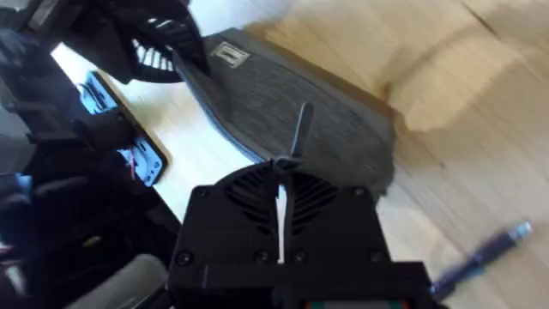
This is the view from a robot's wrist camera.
The distance from the camera to the surface at (190, 178) exceeds that to the surface at (320, 81) by 17.4 cm.
Looking through the camera, the surface at (244, 179) is about 16.3 cm away.
From where the picture was taken, the surface at (346, 207) is about 14.2 cm away.
The estimated depth of the surface at (321, 143) from the camera is 23.3 cm.
